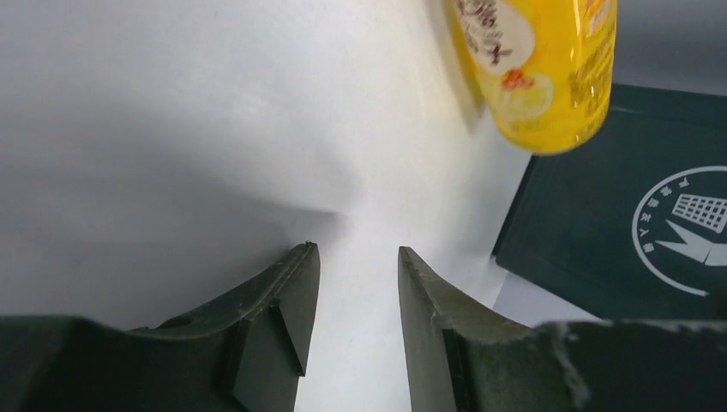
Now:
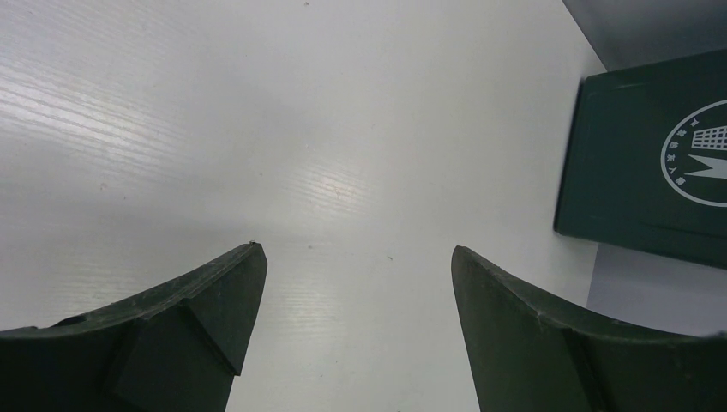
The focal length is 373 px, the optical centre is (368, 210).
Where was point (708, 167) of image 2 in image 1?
[682, 241]
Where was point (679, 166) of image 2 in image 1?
[652, 229]
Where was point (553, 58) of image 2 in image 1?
hidden
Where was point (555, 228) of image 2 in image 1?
[493, 254]
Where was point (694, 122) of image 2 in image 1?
[684, 182]
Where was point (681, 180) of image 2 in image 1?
[649, 247]
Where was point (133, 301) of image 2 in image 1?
on the gripper
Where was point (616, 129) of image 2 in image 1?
[593, 161]
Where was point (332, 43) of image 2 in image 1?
[199, 35]
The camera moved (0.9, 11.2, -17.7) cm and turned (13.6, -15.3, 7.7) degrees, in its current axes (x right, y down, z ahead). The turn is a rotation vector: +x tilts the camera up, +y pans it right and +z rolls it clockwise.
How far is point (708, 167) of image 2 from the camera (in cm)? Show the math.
In image 1: (682, 241)
Lens distortion: small
Without the rotation = (682, 241) rotated by (-13.6, 15.3, -7.7) degrees = (940, 293)
Parallax in x = 940 - 708 = 232 px
Pixels from centre = 940 - 368 = 572 px
Depth = (focal length · move right - pixels from centre · move ahead) / parallax = (373 · 0.9 - 572 · (-17.7)) / 232 = (335.7 - (-10124.4)) / 232 = 10460.1 / 232 = 45.1 cm
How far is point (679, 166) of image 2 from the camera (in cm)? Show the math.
In image 1: (652, 229)
Lens distortion: small
Without the rotation = (652, 229) rotated by (-13.6, 15.3, -7.7) degrees = (878, 280)
Parallax in x = 878 - 679 = 199 px
Pixels from centre = 878 - 368 = 510 px
Depth = (focal length · move right - pixels from centre · move ahead) / parallax = (373 · 0.9 - 510 · (-17.7)) / 199 = (335.7 - (-9027)) / 199 = 9362.7 / 199 = 47.0 cm
